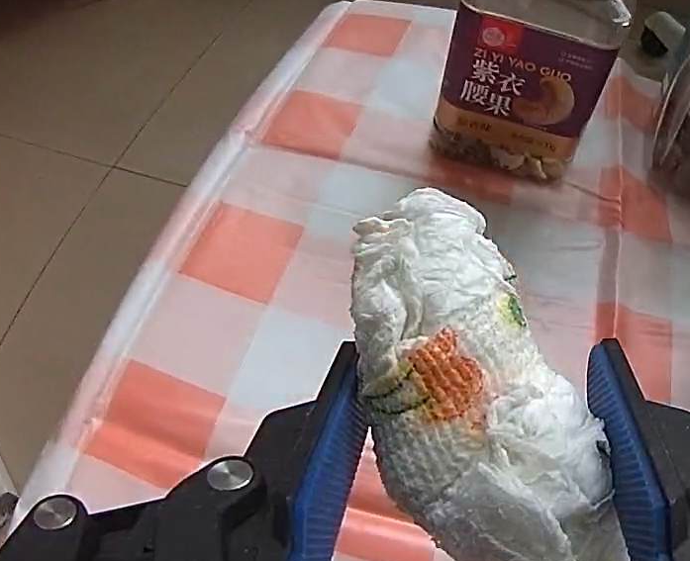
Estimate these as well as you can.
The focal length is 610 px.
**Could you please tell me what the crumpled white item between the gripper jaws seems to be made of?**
Soft paper, like paper towel

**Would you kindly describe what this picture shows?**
A gripper with blue-lined jaws is around a crumpled white wad with orange and green markings, above a red-and-white checked cloth with a purple-labelled container behind it.

**Taking the crumpled tissue wad at pixel column 483, row 406 as the reference, how far behind it is the surface at column 73, row 479 in depth (cm)? Digits only.**
16.4

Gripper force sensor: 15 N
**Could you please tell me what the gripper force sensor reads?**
The gripper force sensor reads 15 N.

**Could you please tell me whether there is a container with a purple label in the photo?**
Yes, there is a container with a purple label near the top.

